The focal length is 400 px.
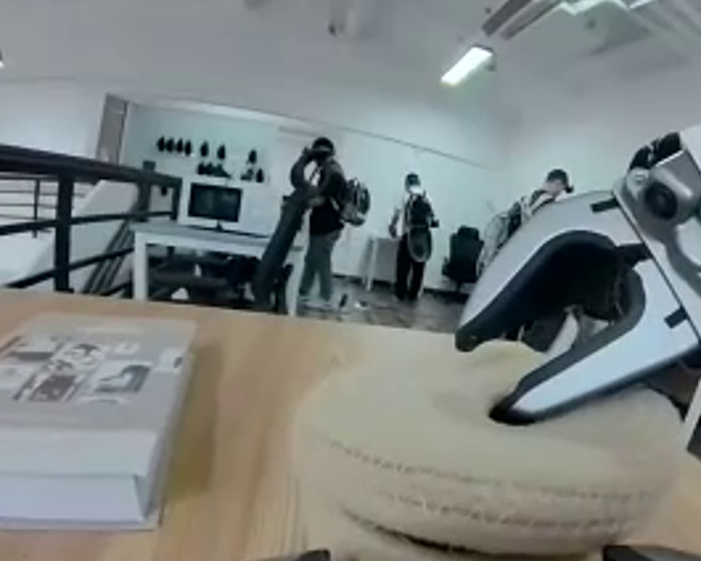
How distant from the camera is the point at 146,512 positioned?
0.639 feet

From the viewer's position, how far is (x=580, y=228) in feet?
0.584

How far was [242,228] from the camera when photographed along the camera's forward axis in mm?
2041

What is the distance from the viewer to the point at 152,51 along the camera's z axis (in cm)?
525.9

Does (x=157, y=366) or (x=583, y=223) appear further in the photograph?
(x=157, y=366)

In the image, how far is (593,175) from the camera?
12.375ft

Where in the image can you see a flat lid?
(474, 459)

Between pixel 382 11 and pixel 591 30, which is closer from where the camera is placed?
pixel 591 30

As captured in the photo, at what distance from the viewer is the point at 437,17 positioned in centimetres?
431.6

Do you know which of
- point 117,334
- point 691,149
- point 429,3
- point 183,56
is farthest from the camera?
point 183,56

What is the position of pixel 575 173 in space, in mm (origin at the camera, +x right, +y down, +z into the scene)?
(2463, -1324, 4096)

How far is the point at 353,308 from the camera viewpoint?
418.5 cm

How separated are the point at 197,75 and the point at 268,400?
6138 mm

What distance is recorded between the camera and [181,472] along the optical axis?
0.243 metres

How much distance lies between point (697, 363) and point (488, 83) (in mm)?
6413

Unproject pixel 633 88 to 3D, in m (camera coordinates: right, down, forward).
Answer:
(2.644, -2.077, 3.267)

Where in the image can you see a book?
(41,416)

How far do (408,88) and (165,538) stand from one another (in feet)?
20.154

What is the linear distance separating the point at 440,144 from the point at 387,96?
3.269 feet
